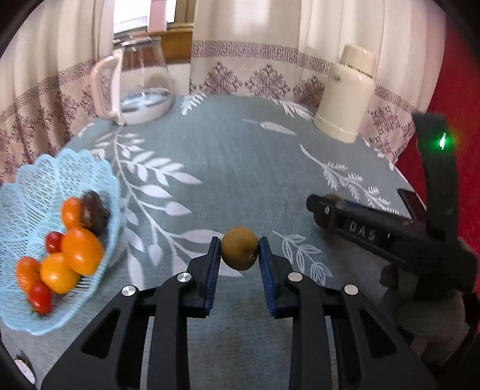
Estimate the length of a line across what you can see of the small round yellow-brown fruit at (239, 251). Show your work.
Physical size ≈ 2.9 cm
Endpoints: (239, 226), (239, 271)
Size in pixels = 271 - 226 = 45 px
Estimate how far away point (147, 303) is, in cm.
6.2
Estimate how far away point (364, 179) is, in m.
0.281
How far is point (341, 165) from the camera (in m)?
0.295
